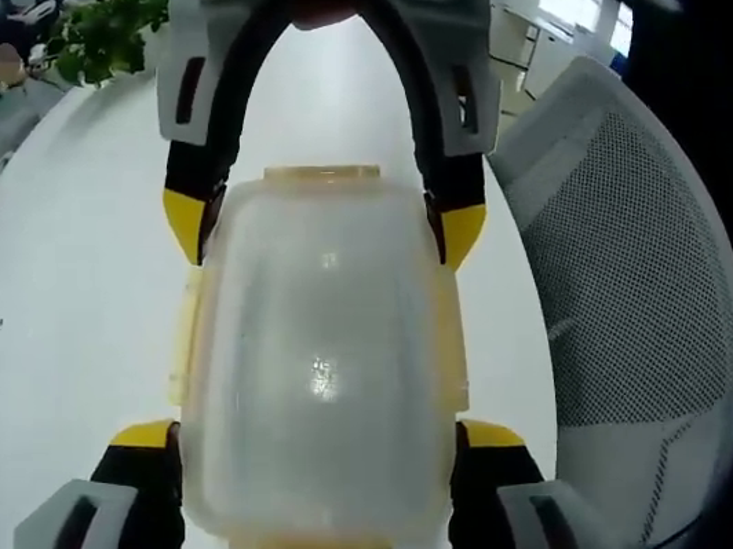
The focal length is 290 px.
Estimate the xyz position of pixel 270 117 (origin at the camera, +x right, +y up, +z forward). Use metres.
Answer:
(-0.103, 0.181, 0.286)

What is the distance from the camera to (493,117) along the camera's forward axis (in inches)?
3.60

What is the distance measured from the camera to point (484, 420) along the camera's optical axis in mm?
161

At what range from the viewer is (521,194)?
268mm

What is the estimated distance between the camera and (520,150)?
25.6 cm

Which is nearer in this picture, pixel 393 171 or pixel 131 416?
pixel 131 416

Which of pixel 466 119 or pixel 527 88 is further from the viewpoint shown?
pixel 527 88

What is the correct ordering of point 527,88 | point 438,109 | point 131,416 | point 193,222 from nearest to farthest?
point 438,109 < point 193,222 < point 131,416 < point 527,88

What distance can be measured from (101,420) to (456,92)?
0.290 meters

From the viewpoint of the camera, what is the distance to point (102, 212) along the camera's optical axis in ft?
0.704

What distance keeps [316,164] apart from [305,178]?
0.261 ft

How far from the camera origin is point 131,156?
0.257m

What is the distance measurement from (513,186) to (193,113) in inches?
11.67

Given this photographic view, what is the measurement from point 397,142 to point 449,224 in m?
0.189

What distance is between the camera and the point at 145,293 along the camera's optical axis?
17.9 cm

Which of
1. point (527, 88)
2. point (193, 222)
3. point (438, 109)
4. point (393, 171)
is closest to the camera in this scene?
point (438, 109)

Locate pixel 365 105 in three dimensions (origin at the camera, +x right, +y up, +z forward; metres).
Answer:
(0.005, 0.201, 0.306)

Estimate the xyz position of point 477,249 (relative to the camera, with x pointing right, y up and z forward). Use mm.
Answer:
(89, 20, 221)

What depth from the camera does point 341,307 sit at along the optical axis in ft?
0.537

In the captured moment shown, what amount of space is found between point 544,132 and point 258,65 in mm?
269

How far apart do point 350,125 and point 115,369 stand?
1.036 ft

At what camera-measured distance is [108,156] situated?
0.854 ft

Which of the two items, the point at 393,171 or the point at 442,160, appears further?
the point at 393,171
